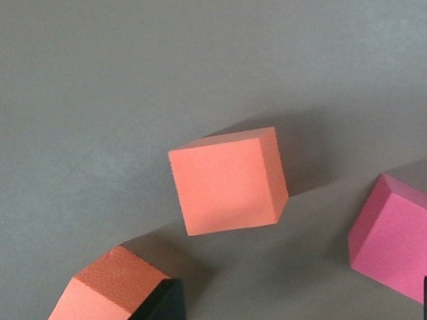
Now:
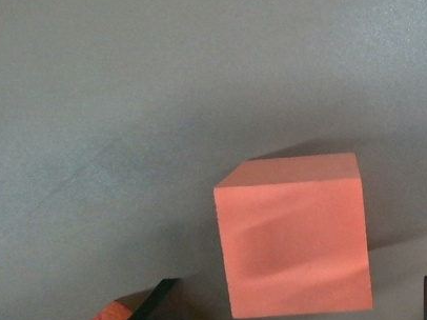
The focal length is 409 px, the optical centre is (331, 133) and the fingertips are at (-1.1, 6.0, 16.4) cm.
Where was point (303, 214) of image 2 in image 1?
[227, 165]
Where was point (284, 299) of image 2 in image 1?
[219, 220]
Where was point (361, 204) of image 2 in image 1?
[262, 155]
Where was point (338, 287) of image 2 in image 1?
[252, 210]
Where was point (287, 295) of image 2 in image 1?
[220, 217]
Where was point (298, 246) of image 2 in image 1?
[225, 186]
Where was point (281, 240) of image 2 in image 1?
[214, 183]
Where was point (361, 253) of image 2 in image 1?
[265, 186]
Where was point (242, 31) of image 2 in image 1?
[188, 47]
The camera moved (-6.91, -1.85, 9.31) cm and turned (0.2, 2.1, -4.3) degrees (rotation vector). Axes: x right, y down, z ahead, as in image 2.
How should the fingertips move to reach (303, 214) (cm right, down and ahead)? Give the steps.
Match in image 1: (227, 165)
Lens distortion: small
With the camera's turn undone = (227, 165) rotated by (-0.2, -2.1, 4.3) degrees = (209, 158)
Shift in x = 209 - 303 = -94 px
Pixels from centre = 209 - 331 = -122 px
Depth = (focal length * move right - pixels from centre * move ahead) / shift = (409 * (-6.91) - (-122) * 9.31) / (-94) = (-2826.19 - (-1135.82)) / (-94) = -1690.37 / (-94) = 18.0 cm
Right of the camera = (x - centre x) * depth / focal length = (303 - 331) * 18.0 / 409 = -1.2 cm
Down from the camera = (y - centre y) * depth / focal length = (214 - 133) * 18.0 / 409 = 3.6 cm
From the fingertips = (right, down, depth) - fingertips = (-1.2, 3.6, 18.0) - (-1.1, 6.0, 16.4) = (-0.1, -2.4, 1.6) cm
Between the fingers? no
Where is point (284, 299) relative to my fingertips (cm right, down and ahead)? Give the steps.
Match in image 1: (219, 220)
Lens distortion: small
With the camera's turn undone = (219, 220) rotated by (-0.2, -2.1, 4.3) degrees = (196, 213)
Shift in x = 196 - 284 = -88 px
Pixels from centre = 196 - 331 = -135 px
Depth = (focal length * move right - pixels from centre * move ahead) / shift = (409 * (-6.91) - (-135) * 9.31) / (-88) = (-2826.19 - (-1256.85)) / (-88) = -1569.34 / (-88) = 17.8 cm
Right of the camera = (x - centre x) * depth / focal length = (284 - 331) * 17.8 / 409 = -2.0 cm
Down from the camera = (y - centre y) * depth / focal length = (299 - 133) * 17.8 / 409 = 7.2 cm
From the fingertips = (right, down, depth) - fingertips = (-2.0, 7.2, 17.8) - (-1.1, 6.0, 16.4) = (-0.9, 1.2, 1.4) cm
Between the fingers? maybe
